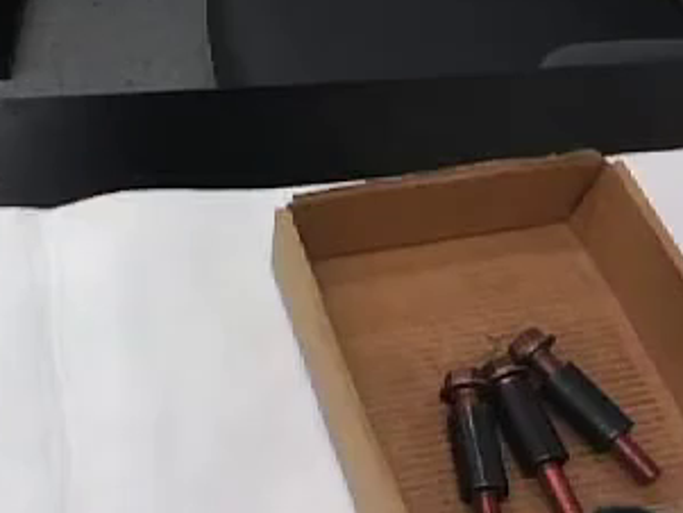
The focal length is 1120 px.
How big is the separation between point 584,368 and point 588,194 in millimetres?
82

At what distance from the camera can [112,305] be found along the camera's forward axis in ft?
1.48

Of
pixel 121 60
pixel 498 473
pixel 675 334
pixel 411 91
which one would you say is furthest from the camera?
pixel 121 60

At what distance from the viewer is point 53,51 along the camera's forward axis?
1.56m

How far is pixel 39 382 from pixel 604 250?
248mm

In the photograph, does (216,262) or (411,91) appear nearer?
(216,262)

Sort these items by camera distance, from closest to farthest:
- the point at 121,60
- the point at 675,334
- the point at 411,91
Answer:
the point at 675,334
the point at 411,91
the point at 121,60

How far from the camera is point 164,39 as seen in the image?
1613mm

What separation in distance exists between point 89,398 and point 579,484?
19.0 cm

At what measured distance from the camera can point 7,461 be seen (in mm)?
400

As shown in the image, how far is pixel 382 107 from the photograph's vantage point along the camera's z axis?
556 mm

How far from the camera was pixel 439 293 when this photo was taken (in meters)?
0.48

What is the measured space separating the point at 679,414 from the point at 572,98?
0.615ft

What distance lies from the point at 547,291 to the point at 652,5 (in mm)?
736

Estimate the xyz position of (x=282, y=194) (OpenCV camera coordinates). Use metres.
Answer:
(-0.027, -0.028, 0.505)

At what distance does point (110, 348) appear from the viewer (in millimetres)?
437

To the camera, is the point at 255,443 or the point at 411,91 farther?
the point at 411,91

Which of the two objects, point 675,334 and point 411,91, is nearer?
point 675,334

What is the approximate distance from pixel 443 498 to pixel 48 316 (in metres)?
0.17

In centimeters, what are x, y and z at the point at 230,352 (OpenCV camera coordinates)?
(-4.5, 3.9, 44.6)

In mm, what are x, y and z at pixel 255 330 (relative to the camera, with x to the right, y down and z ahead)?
(-35, 30, 454)

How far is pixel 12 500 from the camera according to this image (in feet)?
1.28

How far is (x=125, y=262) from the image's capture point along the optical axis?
46.3 cm
